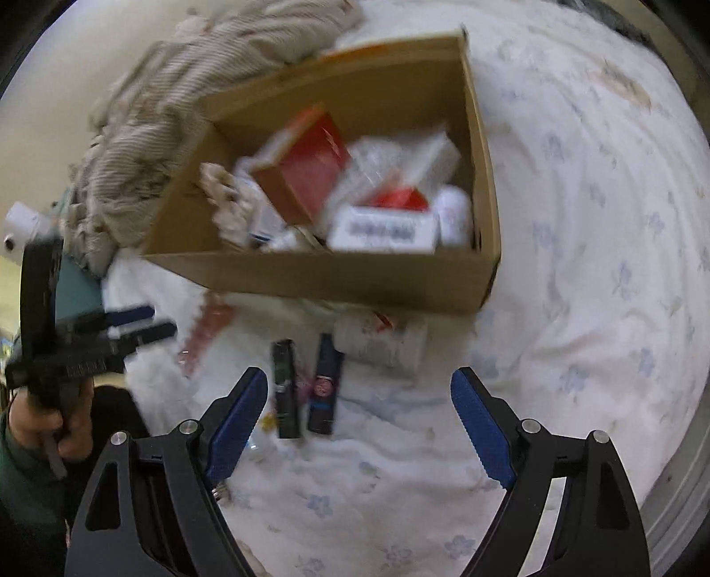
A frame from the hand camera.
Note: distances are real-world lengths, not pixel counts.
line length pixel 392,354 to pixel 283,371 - 3 in
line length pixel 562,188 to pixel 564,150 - 2 in
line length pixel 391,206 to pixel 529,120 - 8 in
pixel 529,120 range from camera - 8 in
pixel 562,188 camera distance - 7 in
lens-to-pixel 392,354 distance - 7 in
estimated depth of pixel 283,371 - 8 in
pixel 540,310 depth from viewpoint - 6 in
